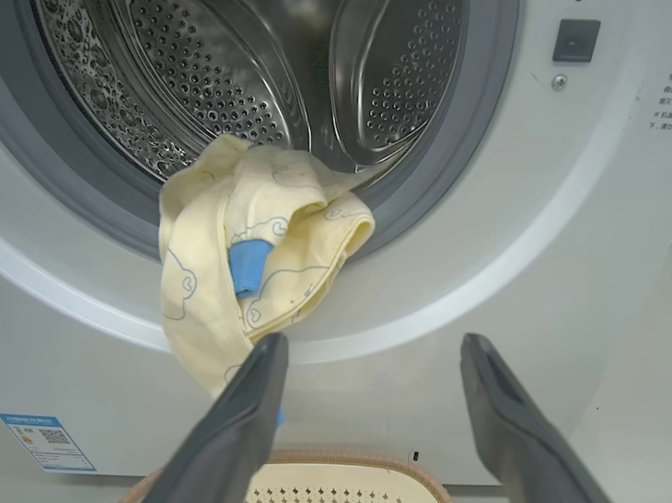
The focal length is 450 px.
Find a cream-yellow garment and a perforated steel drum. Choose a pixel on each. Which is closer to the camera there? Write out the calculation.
Cream-yellow garment: pixel (246, 254), depth ≈ 29.4 cm
Perforated steel drum: pixel (201, 53), depth ≈ 57.2 cm
Comparison: 29.4 < 57.2
Closer to the camera: cream-yellow garment
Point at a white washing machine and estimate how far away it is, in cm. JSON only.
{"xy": [613, 235], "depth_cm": 30.0}
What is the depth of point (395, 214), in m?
0.31
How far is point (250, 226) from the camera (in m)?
0.29
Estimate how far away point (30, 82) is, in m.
0.29
